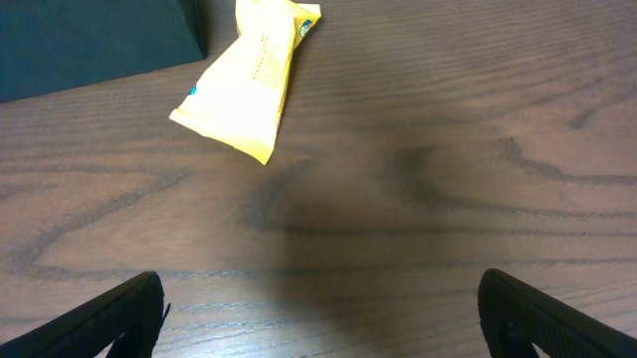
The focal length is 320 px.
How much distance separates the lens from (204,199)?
205mm

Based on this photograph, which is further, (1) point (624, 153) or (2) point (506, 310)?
(1) point (624, 153)

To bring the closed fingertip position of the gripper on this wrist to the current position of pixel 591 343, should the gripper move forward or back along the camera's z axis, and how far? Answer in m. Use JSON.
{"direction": "back", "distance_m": 0.038}

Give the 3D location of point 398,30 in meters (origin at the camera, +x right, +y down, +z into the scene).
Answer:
(0.063, -0.113, 0.246)

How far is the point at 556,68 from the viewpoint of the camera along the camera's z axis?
0.235 metres

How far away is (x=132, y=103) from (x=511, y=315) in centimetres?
24.6

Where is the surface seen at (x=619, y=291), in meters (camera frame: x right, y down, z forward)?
(0.177, 0.067, 0.187)

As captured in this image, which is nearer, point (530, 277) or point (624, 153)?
point (530, 277)

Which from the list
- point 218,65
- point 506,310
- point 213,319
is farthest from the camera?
point 218,65

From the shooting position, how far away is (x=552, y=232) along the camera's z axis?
198 mm

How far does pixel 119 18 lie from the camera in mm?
186

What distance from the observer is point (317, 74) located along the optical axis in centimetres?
23.3

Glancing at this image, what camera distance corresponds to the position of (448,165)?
211 millimetres

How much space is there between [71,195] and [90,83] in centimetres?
8.3

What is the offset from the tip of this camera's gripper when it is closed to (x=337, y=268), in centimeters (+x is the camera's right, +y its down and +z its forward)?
(1.3, 1.9, 9.7)

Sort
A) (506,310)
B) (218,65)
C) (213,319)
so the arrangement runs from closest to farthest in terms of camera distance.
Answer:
(506,310)
(213,319)
(218,65)

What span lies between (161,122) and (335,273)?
0.154 m

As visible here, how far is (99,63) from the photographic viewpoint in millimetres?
213

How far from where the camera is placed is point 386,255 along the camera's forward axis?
0.194 metres

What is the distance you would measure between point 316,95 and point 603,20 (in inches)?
9.15

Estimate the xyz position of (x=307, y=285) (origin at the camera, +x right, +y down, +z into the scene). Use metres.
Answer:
(-0.005, 0.063, 0.189)

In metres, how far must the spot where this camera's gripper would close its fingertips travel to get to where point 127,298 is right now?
0.049

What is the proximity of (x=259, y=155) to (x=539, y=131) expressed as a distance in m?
0.191

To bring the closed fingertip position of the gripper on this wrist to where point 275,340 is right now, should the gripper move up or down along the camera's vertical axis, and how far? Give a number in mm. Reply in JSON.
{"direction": "down", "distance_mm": 56}

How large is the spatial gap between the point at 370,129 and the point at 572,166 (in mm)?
135

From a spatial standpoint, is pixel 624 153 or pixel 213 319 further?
pixel 624 153

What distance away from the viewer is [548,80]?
0.232m
